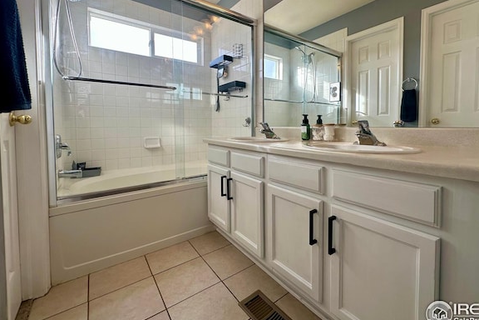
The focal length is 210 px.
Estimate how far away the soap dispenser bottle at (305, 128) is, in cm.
152.2
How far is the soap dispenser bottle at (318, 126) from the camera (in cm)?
152.5
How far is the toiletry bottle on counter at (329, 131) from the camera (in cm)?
145.0
